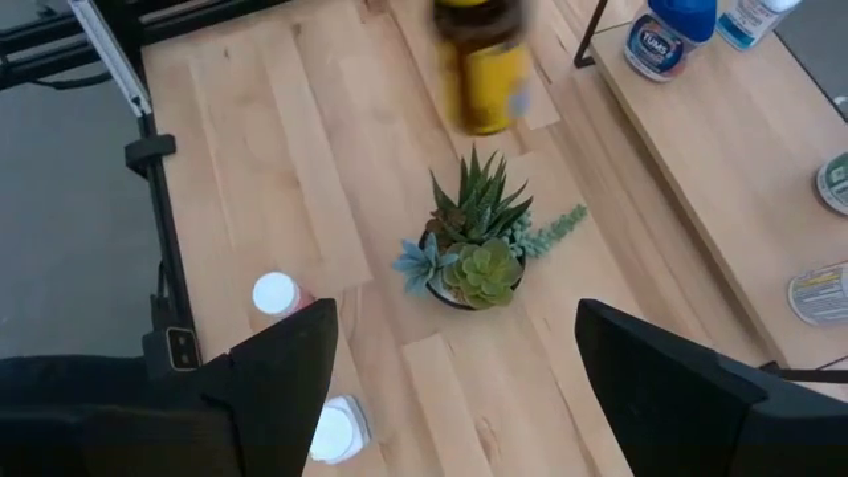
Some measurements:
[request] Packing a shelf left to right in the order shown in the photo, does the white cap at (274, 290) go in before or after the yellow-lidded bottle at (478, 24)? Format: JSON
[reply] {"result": "before"}
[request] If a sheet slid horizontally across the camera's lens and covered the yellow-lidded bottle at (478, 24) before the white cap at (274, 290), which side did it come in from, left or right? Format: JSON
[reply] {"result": "right"}
